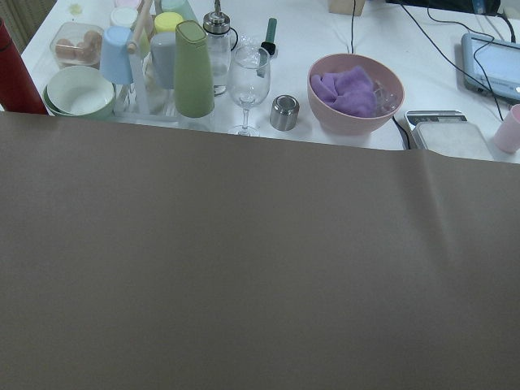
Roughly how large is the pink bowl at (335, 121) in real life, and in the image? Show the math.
True size ≈ 19.7 cm
Opposite edges: (307, 94), (404, 94)
Size in pixels = 404 − 307 = 97 px
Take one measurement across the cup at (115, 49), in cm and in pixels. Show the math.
True size ≈ 10.1 cm
Opposite edges: (115, 26), (116, 83)
Size in pixels = √((116 − 115)² + (83 − 26)²) = 57 px
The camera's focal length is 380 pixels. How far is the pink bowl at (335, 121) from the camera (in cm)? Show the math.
Distance = focal length × true size ÷ size in pixels = 380 × 19.7 ÷ 97 = 77.2 cm
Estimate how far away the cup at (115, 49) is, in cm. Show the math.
Distance = focal length × true size ÷ size in pixels = 380 × 10.1 ÷ 57 = 67.3 cm
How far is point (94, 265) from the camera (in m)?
0.49
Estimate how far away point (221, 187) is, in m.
0.58
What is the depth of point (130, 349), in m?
0.44
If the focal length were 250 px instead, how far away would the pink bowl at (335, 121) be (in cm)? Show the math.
Distance = focal length × true size ÷ size in pixels = 250 × 19.7 ÷ 97 = 50.8 cm
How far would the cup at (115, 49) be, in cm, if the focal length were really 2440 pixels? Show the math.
Distance = focal length × true size ÷ size in pixels = 2440 × 10.1 ÷ 57 = 432.4 cm
